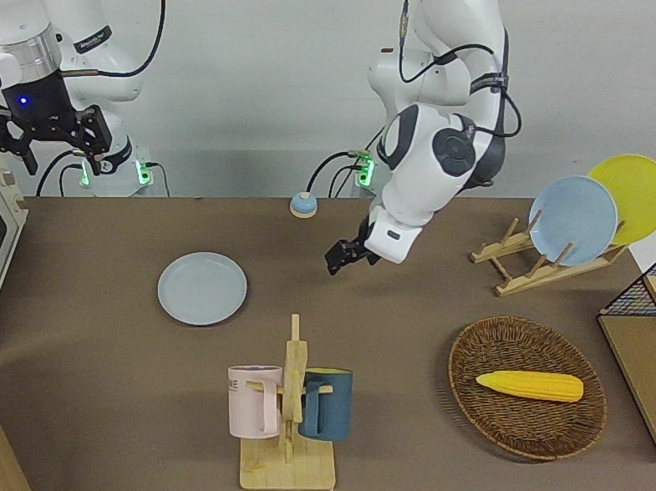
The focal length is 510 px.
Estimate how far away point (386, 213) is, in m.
0.799
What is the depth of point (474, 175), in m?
0.796
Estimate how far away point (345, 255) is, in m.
0.886
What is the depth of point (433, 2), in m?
0.790
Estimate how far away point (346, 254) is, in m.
0.888
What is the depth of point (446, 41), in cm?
82.5
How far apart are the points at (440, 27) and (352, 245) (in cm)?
36.9
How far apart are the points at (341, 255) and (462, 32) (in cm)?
39.2
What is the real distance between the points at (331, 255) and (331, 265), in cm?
1.8
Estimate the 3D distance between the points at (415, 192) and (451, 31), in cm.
28.1
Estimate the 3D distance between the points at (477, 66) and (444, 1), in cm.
11.3
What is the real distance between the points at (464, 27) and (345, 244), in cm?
37.7
